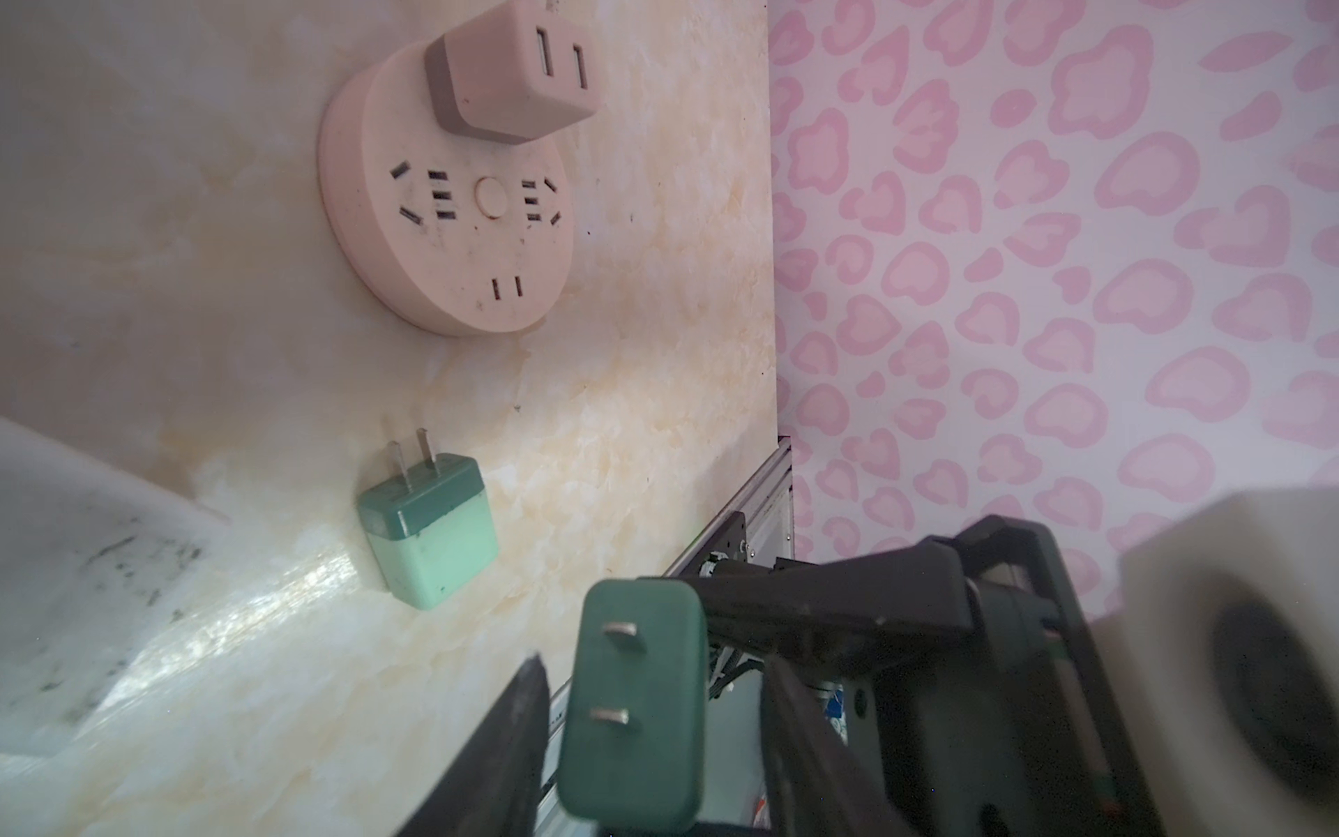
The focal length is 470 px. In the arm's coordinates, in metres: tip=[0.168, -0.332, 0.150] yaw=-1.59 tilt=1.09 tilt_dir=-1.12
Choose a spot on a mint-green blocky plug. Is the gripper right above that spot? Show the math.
Mint-green blocky plug: pixel (425, 515)
Spot straight below the gripper: (311, 558)
Offset right in the image ≈ 0.026 m
Offset up in the image ≈ 0.012 m
Image right, in the arm's axes = (cos(yaw), sin(yaw)) = (cos(-1.59), sin(-1.59)) = (-0.019, -1.000)
Image up, in the arm's axes = (-sin(yaw), cos(yaw)) = (1.000, -0.019)
Move = offset right × image right + offset up × image up = 0.026 × (-0.019, -1.000) + 0.012 × (1.000, -0.019) = (0.012, -0.026) m
Target = tip + move = (0.168, -0.332) + (0.012, -0.026) = (0.180, -0.358) m
Distance to move = √(0.012² + (-0.026)²) = 0.029 m
Lined up (within 0.02 m)? 0.029 ≥ 0.02, so no
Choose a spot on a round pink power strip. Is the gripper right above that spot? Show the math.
Round pink power strip: pixel (448, 210)
Spot straight below the gripper: (311, 558)
Offset right in the image ≈ 0.035 m
Offset up in the image ≈ 0.118 m
Image right, in the arm's axes = (cos(yaw), sin(yaw)) = (cos(-1.59), sin(-1.59)) = (-0.019, -1.000)
Image up, in the arm's axes = (-sin(yaw), cos(yaw)) = (1.000, -0.019)
Move = offset right × image right + offset up × image up = 0.035 × (-0.019, -1.000) + 0.118 × (1.000, -0.019) = (0.117, -0.037) m
Target = tip + move = (0.168, -0.332) + (0.117, -0.037) = (0.285, -0.369) m
Distance to move = √(0.117² + (-0.037)²) = 0.123 m
Lined up (within 0.02 m)? 0.123 ≥ 0.02, so no
